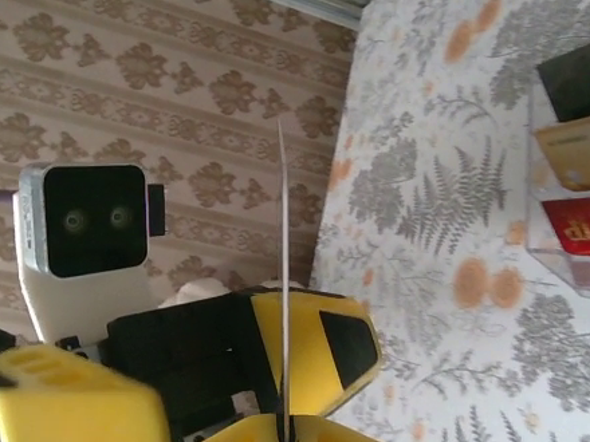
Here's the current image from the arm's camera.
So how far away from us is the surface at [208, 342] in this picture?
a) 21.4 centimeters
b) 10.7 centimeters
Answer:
a
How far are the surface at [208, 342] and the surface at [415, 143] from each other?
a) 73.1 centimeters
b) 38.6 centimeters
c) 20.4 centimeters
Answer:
b
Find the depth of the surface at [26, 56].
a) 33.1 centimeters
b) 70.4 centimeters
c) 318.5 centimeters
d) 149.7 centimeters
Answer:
b
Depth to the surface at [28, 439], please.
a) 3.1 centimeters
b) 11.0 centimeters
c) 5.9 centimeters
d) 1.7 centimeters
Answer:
b
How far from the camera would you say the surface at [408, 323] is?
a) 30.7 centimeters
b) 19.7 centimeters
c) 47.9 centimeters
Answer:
c
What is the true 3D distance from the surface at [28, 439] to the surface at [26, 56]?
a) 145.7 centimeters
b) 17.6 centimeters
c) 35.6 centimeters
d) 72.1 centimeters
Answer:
d
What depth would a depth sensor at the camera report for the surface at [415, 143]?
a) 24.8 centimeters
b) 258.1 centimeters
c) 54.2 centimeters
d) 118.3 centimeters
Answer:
c
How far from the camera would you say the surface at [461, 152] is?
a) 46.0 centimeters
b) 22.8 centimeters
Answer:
a
